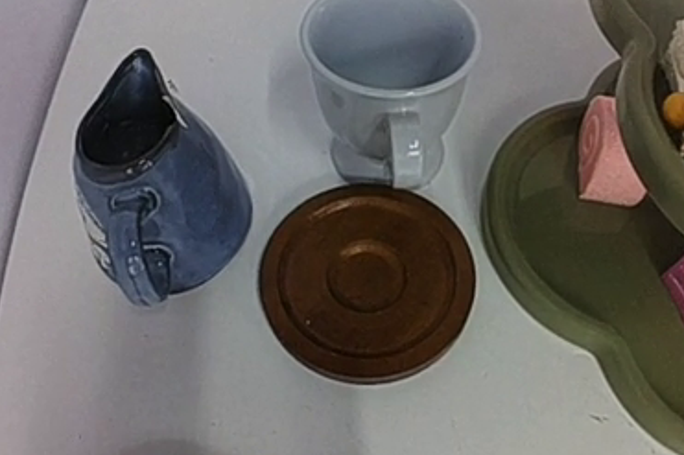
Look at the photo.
Horizontally in the photo, is the path from the dark-blue cup to the brown saucer at 365,269 to the right or to the left?
=> right
Is the 6 cm opening of the gripper wide enough for the brown saucer at 365,269?
=> Nope
